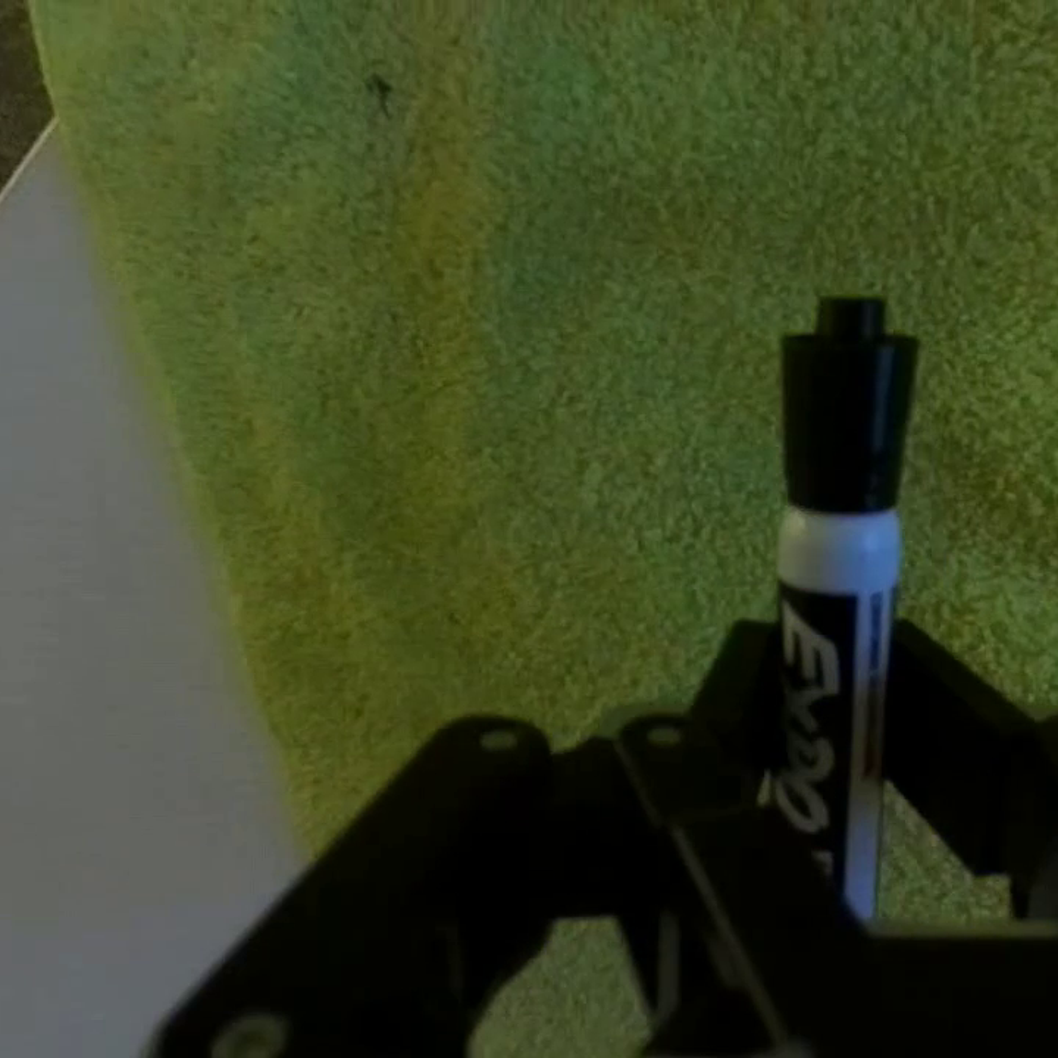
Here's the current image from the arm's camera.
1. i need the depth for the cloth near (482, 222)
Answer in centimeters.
21.0 cm
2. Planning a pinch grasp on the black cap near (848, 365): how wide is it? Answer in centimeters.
1.6 cm
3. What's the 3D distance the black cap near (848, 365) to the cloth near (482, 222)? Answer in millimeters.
103 mm
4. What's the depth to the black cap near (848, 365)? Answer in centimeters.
13.3 cm
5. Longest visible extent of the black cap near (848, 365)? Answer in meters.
0.027 m
